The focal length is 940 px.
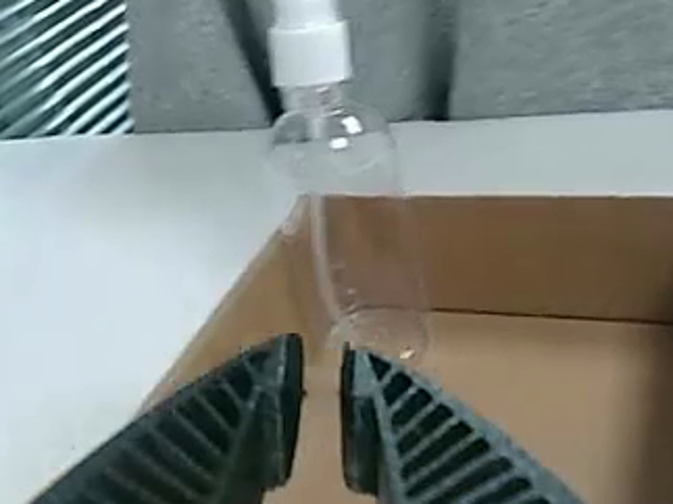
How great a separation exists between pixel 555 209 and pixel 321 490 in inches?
4.78

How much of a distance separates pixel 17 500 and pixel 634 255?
23.1 centimetres

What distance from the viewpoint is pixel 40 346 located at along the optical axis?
1.372 ft

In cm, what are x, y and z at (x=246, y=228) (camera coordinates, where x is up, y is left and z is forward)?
(1.2, 4.5, 46.9)

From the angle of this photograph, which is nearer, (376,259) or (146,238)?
(376,259)

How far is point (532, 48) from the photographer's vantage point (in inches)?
17.38

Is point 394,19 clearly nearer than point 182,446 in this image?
No

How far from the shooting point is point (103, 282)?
1.490 ft

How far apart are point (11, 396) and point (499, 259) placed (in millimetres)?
207

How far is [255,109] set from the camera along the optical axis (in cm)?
55.5

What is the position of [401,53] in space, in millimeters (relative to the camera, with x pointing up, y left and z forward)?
(101, -33, 471)

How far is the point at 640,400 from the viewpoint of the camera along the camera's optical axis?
0.31 metres

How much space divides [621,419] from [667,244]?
60 millimetres

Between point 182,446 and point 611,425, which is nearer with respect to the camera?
point 182,446

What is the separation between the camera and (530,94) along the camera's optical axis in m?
0.46

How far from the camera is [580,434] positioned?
0.981 feet

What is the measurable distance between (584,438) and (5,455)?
0.697 feet

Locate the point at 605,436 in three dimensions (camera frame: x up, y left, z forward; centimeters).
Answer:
(-5.8, -8.5, 29.7)

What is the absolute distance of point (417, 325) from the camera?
348 mm

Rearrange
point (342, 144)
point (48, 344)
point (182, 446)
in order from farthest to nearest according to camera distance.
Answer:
1. point (48, 344)
2. point (342, 144)
3. point (182, 446)

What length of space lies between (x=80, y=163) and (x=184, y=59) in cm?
10.0

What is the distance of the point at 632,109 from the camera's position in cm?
44.8

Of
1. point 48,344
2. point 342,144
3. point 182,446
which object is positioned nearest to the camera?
point 182,446
